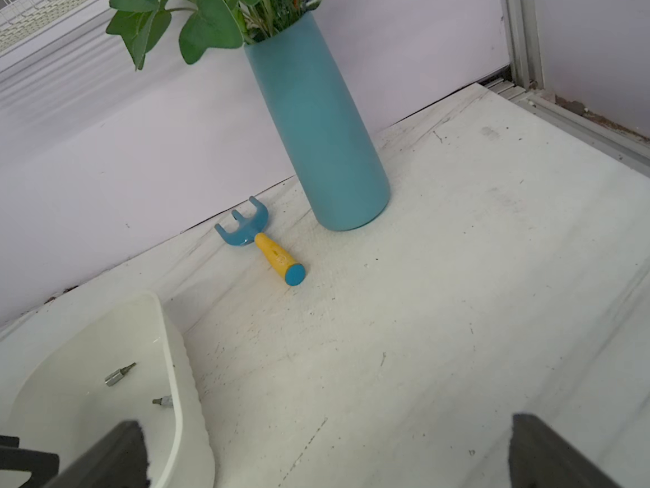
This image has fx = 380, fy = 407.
How far above or below the gripper's pointing line does the box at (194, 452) sit in the in-hand camera?
A: down: 0.169 meters
B: up: 0.169 meters
Answer: A
what's the side-to-side gap from the fingers to the box
A: right: 0.094 meters
B: left: 0.094 meters
Answer: B
Determine the axial distance between the fingertips and the box.
A: 0.109 meters
B: 0.225 meters
Answer: A
